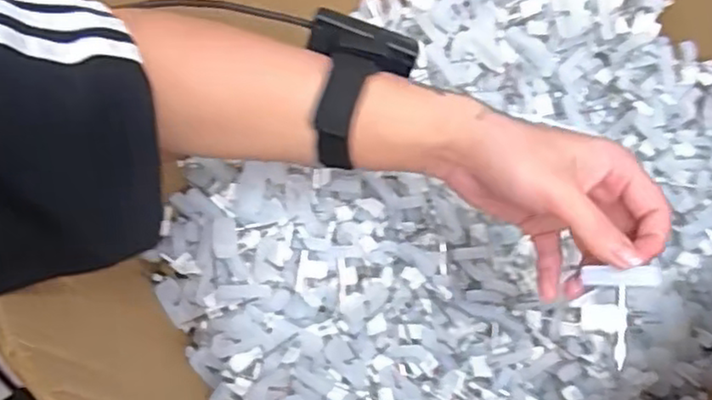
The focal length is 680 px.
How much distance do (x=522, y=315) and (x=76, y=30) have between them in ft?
1.511

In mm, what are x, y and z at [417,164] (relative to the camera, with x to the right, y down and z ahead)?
(37, -21, 406)

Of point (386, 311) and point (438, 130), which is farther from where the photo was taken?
point (386, 311)

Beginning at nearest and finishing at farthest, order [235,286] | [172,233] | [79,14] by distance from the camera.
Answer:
[79,14]
[235,286]
[172,233]

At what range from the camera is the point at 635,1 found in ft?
1.974

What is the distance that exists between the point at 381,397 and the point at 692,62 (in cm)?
40.8

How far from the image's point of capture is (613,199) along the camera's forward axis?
386mm

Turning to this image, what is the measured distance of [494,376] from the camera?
0.592 metres

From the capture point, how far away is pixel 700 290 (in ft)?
1.935

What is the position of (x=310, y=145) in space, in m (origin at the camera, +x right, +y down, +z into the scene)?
(-0.027, -0.032, 0.404)

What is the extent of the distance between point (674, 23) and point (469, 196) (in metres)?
0.361

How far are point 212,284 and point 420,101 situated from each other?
247mm

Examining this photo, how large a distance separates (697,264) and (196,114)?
1.493 ft

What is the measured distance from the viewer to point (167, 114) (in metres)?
0.389

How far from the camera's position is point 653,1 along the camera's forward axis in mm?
593

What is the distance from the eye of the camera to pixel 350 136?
0.395 metres

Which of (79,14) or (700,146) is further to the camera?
(700,146)

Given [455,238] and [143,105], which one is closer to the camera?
[143,105]

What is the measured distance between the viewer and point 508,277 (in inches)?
25.92

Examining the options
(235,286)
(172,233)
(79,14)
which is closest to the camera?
(79,14)

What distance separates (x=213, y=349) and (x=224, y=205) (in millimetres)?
114

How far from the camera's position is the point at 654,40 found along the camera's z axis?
61.5cm

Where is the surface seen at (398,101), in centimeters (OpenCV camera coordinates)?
(2.5, -5.7, 39.0)
